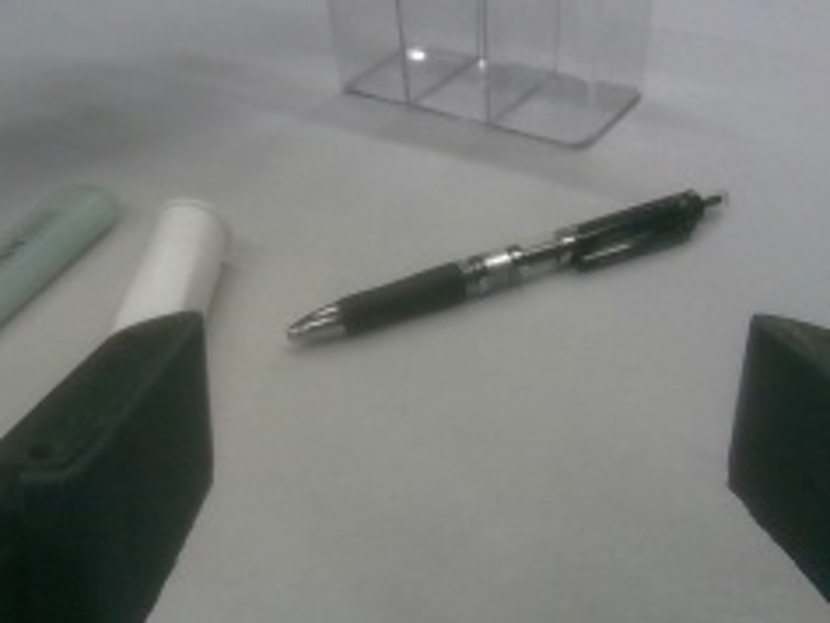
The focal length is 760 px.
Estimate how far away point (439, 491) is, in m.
0.18
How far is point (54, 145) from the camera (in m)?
0.34
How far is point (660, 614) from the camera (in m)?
0.15
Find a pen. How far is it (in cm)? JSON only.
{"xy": [646, 225], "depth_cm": 24.2}
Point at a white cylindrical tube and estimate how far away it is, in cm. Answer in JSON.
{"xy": [173, 285], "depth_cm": 21.9}
